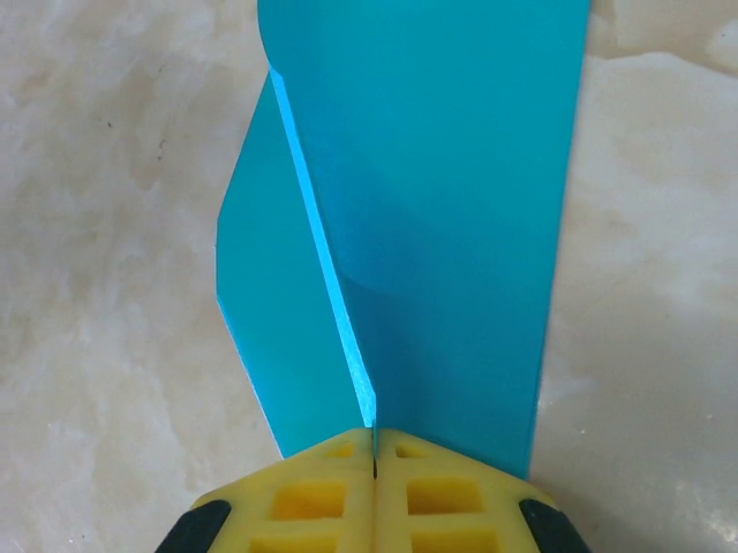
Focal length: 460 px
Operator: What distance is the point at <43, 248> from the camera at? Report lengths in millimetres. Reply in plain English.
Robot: In camera coordinates, the point at <43, 248> has a depth of 177 mm.
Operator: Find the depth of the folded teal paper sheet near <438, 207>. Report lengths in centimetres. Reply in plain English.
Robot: Along the camera's viewing axis, the folded teal paper sheet near <438, 207> is 11.3 cm out.
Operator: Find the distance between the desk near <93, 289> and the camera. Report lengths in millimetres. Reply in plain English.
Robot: The desk near <93, 289> sits 158 mm from the camera.
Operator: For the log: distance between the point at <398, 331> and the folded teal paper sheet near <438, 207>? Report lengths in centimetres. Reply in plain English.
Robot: As the crow flies, the point at <398, 331> to the folded teal paper sheet near <438, 207> is 3.2 cm.
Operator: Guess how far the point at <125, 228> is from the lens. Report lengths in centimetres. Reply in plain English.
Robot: Seen from the camera, the point at <125, 228> lies at a depth of 16.1 cm.
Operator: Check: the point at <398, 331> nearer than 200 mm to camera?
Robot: Yes.
